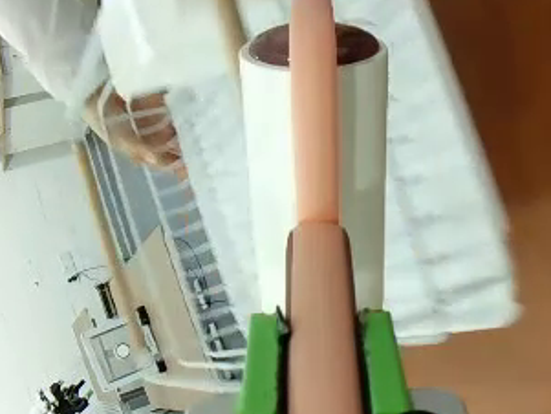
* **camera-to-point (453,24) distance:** 53.4 centimetres.
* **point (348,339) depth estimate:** 13.5 centimetres.
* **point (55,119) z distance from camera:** 505.6 centimetres.
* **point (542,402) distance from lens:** 53.9 centimetres.
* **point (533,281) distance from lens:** 52.1 centimetres.
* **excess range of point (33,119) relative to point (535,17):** 448.7 centimetres.
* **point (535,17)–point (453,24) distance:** 9.2 centimetres.
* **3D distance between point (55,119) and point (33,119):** 18.6 centimetres.
